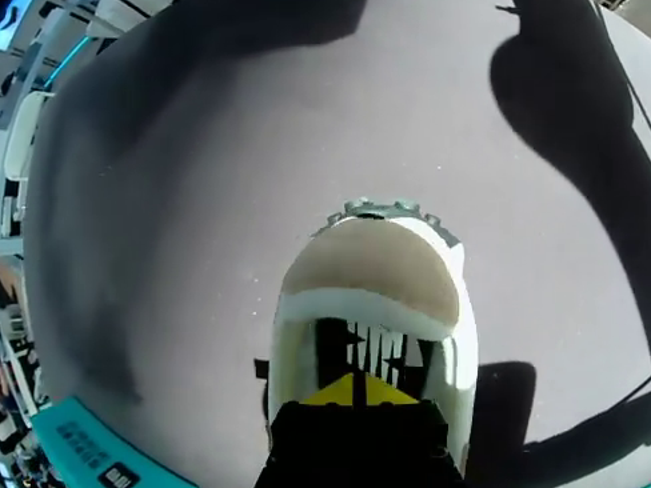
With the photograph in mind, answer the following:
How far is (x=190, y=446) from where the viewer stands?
234mm

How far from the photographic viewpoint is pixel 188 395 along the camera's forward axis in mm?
226

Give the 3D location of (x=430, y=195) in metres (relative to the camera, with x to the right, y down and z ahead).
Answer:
(0.065, -0.031, 0.167)

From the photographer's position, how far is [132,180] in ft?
0.782

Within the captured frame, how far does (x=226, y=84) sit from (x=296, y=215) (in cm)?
13.9

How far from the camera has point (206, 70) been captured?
213 millimetres

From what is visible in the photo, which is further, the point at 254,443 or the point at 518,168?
the point at 254,443

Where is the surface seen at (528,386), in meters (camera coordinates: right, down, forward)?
(0.147, 0.103, 0.147)

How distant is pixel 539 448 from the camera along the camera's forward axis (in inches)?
5.51

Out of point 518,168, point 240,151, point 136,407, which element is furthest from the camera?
point 136,407

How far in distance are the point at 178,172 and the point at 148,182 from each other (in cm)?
4.3

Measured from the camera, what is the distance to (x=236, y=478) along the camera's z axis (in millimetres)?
219

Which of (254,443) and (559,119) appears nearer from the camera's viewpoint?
(559,119)

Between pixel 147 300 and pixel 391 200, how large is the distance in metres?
0.239

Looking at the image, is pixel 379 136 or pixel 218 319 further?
pixel 218 319

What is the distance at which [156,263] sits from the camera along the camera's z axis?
8.97 inches

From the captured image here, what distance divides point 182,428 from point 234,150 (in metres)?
0.288

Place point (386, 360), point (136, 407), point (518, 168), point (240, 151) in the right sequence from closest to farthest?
point (386, 360), point (518, 168), point (240, 151), point (136, 407)

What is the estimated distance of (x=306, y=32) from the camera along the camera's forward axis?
0.187 m

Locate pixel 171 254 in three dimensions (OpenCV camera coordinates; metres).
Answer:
(-0.136, 0.006, 0.222)

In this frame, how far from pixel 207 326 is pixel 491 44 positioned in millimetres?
321

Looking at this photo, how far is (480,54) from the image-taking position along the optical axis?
152 millimetres

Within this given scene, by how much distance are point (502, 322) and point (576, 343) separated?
0.241 ft
